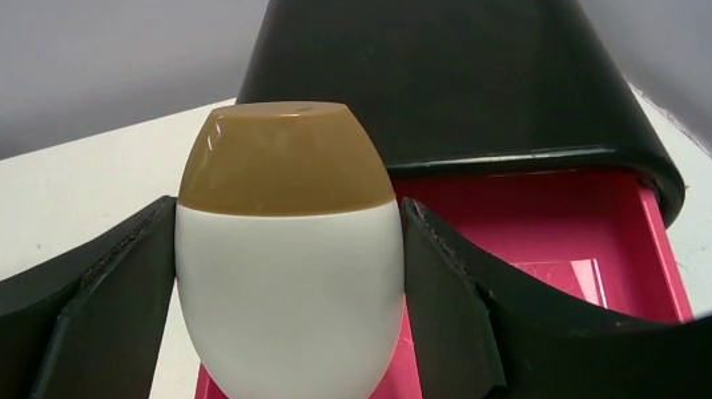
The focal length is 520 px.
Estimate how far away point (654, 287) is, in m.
0.182
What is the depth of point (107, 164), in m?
0.547
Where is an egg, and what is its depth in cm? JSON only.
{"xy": [290, 258], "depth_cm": 11.9}
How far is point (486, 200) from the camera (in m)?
0.209
